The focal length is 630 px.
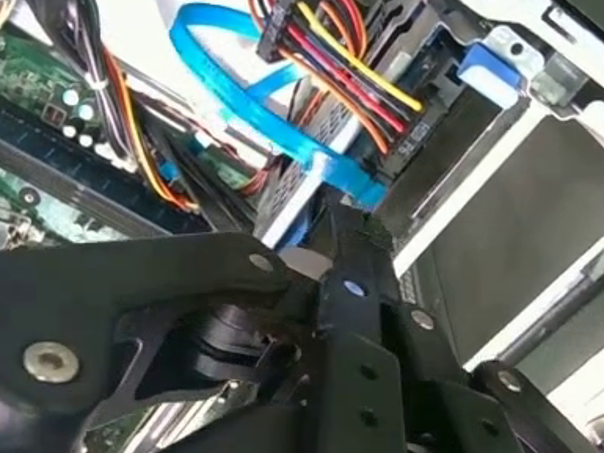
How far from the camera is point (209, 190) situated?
0.924 feet

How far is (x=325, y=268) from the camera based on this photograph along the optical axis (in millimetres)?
129

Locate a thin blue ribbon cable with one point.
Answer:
(262, 113)

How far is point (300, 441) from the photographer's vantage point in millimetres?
77

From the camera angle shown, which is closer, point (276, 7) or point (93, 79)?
point (276, 7)

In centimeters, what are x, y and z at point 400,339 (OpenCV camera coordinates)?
(1.9, 2.2, 11.9)

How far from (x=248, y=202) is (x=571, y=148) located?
0.463 ft

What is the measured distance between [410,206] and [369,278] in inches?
2.70

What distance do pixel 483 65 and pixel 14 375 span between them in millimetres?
139

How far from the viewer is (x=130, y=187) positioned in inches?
13.05

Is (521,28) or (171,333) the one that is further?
(521,28)

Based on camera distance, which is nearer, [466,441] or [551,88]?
[466,441]

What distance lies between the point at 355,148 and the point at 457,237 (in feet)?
0.469

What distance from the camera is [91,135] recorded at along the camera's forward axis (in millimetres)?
326

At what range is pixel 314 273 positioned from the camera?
0.128m

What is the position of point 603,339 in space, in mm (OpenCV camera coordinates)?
(94, 35, 190)

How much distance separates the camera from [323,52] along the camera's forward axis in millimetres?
175

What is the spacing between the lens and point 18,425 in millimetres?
64
